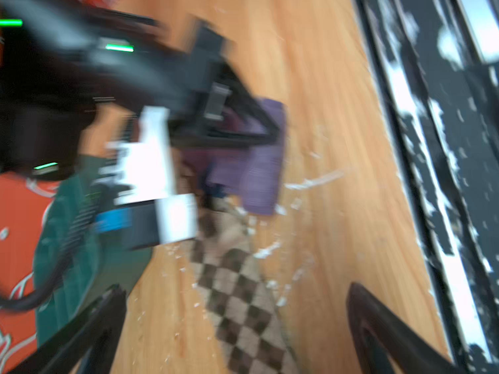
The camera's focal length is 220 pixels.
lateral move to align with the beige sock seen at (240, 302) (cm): 1.1 to the right
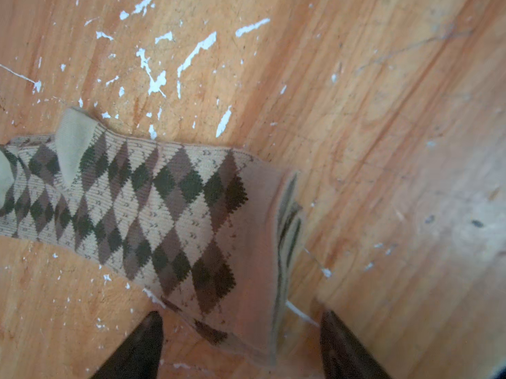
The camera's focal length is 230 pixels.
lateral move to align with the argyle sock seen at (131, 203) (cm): 6.3 to the left
